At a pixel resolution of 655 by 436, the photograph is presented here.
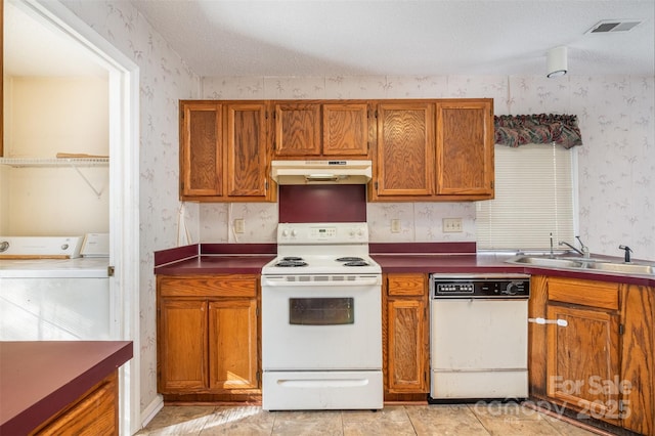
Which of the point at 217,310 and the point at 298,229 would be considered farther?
the point at 298,229

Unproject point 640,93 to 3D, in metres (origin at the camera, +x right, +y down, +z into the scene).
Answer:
(2.72, -1.08, 2.80)

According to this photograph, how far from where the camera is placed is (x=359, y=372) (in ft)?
6.76

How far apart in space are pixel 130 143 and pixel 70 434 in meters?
1.59

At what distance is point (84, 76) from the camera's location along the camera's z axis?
8.22ft

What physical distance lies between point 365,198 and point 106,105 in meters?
2.20

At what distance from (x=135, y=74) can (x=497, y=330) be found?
2.74m

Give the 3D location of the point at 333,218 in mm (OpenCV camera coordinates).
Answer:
(48, 4, 2746)

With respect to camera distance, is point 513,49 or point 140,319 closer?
point 140,319

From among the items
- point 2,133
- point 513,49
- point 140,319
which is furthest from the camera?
point 513,49

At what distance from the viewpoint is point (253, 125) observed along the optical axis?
2.48 meters

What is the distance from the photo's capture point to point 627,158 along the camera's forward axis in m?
2.77

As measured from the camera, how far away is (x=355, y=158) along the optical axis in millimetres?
2471

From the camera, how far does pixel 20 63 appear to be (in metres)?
2.33

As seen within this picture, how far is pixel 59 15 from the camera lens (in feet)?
4.50

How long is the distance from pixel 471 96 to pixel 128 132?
8.63 ft

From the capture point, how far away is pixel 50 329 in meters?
1.74

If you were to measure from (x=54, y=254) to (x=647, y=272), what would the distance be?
398cm

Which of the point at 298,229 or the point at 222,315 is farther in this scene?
the point at 298,229

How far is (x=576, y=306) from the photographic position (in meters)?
1.93

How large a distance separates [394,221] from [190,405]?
2035mm

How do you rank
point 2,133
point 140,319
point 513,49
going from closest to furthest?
point 2,133 → point 140,319 → point 513,49

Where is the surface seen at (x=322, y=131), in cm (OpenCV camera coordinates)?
(-4, -67, 247)
